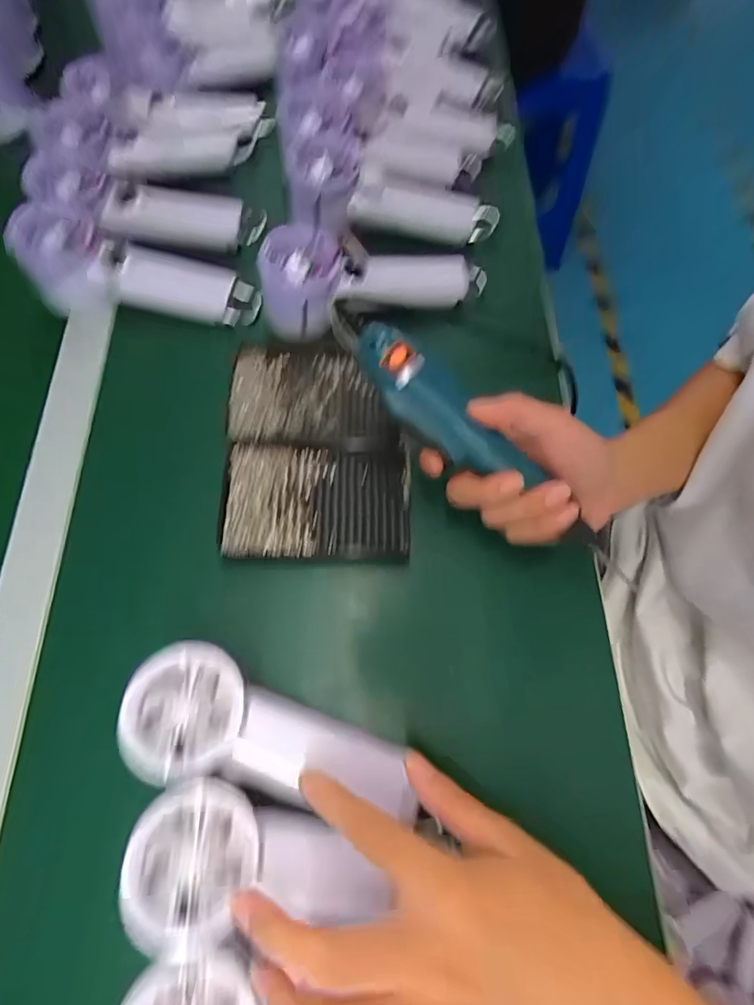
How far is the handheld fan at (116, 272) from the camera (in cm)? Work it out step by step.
Opposite edges: (6, 225), (252, 324)
Real span ≈ 23.5 cm
Span in the image = sqrt((252 - 6)^2 + (324 - 225)^2) = 265 px
Focal length ≈ 480 px
Depth = focal length * real span / span in the image = 480 * 23.5 / 265 = 42.6 cm
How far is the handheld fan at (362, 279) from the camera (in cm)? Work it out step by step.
Opposite edges: (265, 317), (481, 269)
Real span ≈ 19.2 cm
Span in the image = sqrt((481 - 265)^2 + (317 - 269)^2) = 221 px
Depth = focal length * real span / span in the image = 480 * 19.2 / 221 = 41.7 cm
